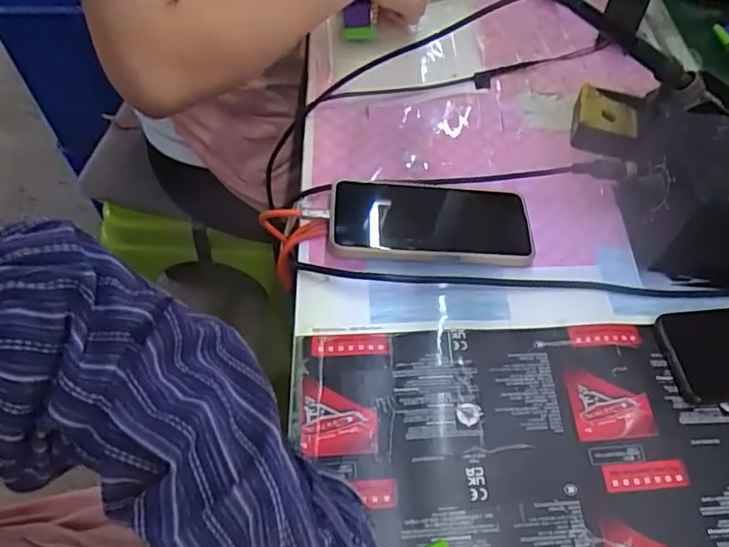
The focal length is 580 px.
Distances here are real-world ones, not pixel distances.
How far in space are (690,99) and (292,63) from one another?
41.0 cm

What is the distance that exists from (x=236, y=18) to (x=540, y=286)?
12.50 inches

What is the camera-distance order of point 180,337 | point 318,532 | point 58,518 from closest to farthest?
point 318,532, point 180,337, point 58,518

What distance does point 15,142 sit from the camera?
1.63m

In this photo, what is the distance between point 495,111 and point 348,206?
211 mm

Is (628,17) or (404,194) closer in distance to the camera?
(404,194)

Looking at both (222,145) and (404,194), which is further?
(222,145)

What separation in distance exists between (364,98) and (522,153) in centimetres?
16.2

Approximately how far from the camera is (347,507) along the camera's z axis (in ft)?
0.99

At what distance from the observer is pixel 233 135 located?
0.71 m

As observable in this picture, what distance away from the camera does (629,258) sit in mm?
466

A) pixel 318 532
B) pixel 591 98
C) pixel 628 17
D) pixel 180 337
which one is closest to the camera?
pixel 318 532

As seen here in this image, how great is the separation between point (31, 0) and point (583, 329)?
91.0 centimetres

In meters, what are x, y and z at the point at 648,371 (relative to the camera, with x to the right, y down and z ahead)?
(0.210, 0.073, 0.408)

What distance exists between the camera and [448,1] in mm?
684

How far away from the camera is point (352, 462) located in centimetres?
37.7

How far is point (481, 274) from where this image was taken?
0.46 metres

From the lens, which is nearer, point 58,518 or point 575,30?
point 58,518

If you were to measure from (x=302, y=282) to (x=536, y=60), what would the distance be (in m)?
0.38

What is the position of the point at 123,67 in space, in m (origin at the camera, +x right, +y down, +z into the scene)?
(-0.173, -0.150, 0.457)

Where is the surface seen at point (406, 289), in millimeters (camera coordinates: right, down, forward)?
(34, 13, 449)

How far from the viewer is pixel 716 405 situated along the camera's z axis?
0.39 m

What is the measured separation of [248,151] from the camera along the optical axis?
2.331 ft
